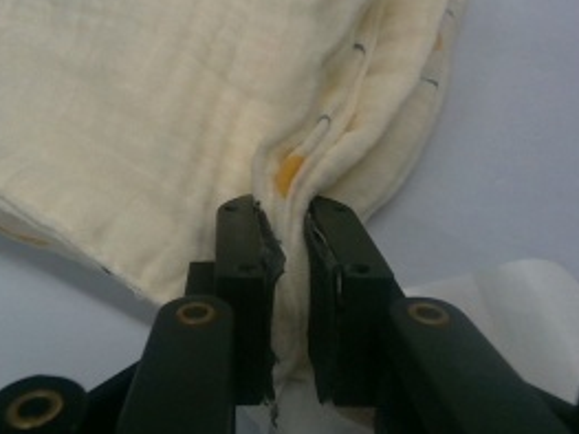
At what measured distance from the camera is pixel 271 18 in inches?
5.53

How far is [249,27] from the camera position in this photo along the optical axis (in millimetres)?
142

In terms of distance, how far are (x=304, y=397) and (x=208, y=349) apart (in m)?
0.037

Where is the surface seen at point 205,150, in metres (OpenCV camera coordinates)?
(-0.021, -0.017, 0.119)

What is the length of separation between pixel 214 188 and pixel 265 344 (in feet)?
0.149

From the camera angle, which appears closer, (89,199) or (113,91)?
(89,199)

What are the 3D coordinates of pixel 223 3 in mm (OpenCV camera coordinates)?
(-21, -67, 147)

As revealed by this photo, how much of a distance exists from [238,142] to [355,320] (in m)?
0.063

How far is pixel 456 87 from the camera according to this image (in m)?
0.123

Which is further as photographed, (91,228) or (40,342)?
(40,342)

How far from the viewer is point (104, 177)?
0.349ft

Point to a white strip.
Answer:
(531, 298)

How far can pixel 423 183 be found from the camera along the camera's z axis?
11.2cm

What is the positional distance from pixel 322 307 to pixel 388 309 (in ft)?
0.043

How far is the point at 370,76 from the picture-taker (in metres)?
0.116

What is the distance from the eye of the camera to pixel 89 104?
0.396 feet

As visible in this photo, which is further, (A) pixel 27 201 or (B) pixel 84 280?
(B) pixel 84 280

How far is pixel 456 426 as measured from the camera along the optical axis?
5.3 cm
